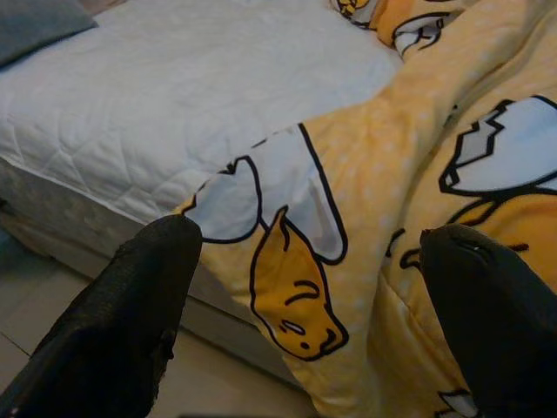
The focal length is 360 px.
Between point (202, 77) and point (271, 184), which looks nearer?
point (271, 184)

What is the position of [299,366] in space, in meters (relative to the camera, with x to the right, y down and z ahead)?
(0.019, 0.169, 0.388)

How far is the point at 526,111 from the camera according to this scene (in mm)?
313

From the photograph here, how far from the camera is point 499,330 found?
6.9cm

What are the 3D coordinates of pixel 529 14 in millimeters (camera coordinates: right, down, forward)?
(260, -207, 375)

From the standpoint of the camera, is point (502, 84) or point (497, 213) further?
point (502, 84)

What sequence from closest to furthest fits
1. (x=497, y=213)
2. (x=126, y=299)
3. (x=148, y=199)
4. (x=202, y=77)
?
(x=126, y=299)
(x=497, y=213)
(x=148, y=199)
(x=202, y=77)

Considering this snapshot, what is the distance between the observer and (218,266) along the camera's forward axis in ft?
1.36

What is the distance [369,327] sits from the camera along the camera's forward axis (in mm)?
351

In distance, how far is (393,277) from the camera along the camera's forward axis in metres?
0.32

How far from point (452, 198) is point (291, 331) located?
0.677 ft

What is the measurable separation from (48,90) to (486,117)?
30.85 inches

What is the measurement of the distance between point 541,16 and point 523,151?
0.20 metres

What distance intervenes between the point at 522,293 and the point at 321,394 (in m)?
0.36

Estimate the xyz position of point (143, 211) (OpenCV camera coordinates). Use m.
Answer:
(-0.199, 0.001, 0.509)

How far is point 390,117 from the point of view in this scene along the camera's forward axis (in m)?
0.37

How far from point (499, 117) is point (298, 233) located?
0.21 meters

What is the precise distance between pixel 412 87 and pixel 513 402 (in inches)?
14.35

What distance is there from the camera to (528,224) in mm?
263

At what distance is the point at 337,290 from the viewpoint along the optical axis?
330mm

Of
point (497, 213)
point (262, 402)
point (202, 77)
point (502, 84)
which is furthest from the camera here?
point (262, 402)

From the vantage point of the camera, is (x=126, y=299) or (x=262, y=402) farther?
(x=262, y=402)

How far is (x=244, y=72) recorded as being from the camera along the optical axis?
591 millimetres
